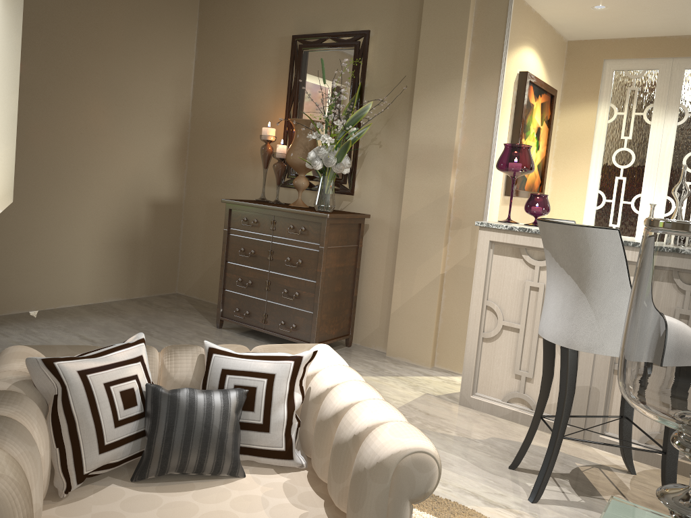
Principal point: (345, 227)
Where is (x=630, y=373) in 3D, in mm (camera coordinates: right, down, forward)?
(410, 211, 860)

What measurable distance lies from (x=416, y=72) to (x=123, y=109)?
2.00 meters

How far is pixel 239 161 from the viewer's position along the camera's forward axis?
4.23m

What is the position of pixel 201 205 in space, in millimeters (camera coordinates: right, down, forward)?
(-1075, -161, 4459)

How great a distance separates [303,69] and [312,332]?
1.72 meters

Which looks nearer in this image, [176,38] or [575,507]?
[575,507]

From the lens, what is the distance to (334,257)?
3364mm

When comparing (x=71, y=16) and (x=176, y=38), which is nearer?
(x=71, y=16)

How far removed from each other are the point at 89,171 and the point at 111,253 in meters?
0.59

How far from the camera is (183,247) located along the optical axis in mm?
4575

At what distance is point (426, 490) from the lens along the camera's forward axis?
1090 mm

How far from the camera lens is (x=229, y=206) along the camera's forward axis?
12.0 ft

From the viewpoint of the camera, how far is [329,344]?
3.63 metres

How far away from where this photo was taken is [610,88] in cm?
386

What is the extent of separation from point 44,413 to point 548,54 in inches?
136

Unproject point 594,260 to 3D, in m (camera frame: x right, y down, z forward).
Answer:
(0.79, 0.10, 1.89)

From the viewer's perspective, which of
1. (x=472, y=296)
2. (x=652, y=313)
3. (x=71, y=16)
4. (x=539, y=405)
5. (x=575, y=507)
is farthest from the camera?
(x=71, y=16)

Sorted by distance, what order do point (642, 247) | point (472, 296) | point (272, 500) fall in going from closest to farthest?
point (642, 247) < point (272, 500) < point (472, 296)

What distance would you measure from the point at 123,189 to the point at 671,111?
3.59 m

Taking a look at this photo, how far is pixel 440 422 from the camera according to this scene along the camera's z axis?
8.48ft

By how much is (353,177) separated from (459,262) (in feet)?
2.73

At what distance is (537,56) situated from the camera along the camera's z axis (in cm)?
354

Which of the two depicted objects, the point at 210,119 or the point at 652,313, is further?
the point at 210,119
